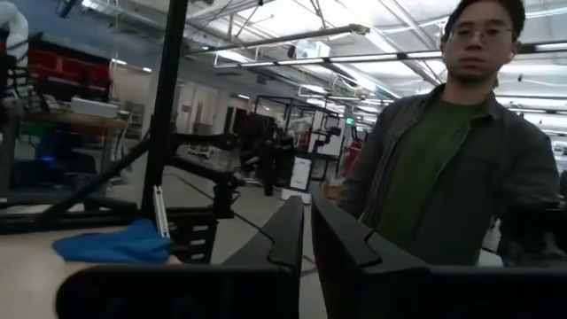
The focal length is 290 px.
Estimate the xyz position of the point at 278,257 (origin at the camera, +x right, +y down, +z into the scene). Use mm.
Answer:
(-2, 20, 61)

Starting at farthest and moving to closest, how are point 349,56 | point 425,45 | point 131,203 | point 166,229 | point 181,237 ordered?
point 349,56 > point 425,45 > point 181,237 > point 131,203 > point 166,229

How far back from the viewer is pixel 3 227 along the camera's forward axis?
581mm

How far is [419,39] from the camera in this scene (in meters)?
4.233

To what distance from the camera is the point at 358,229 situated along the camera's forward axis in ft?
0.250

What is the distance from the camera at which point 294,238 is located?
0.232ft

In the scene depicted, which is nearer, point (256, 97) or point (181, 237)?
point (181, 237)

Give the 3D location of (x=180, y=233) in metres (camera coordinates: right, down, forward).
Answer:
(-0.316, 0.212, 0.855)

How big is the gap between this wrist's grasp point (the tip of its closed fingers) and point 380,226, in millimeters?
680

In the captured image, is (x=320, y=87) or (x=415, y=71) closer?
(x=415, y=71)

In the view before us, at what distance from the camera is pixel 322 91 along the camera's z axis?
544.2 cm

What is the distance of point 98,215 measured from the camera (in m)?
0.732

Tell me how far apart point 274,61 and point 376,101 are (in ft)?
6.818

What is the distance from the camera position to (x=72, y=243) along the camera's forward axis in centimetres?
58.6

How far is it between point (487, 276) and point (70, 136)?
3.172 metres

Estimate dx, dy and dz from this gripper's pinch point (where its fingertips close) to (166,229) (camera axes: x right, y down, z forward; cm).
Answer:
(-31.5, 15.0, 61.8)

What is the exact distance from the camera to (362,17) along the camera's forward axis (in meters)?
4.061

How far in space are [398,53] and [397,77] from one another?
80.0 centimetres

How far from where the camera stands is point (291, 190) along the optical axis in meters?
5.046

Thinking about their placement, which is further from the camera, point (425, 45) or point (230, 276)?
point (425, 45)

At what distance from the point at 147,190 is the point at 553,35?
4.762 m

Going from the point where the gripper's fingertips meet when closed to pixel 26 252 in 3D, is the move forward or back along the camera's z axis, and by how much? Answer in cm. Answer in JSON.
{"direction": "forward", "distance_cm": 43.0}

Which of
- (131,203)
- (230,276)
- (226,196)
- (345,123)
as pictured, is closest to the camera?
(230,276)

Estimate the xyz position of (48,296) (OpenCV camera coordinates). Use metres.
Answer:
(-0.364, 0.205, 0.435)

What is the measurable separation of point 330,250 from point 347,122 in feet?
18.075

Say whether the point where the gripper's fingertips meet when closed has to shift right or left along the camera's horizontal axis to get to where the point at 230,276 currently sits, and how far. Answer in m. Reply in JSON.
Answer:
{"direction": "left", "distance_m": 0.017}

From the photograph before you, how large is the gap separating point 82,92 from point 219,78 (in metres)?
2.250
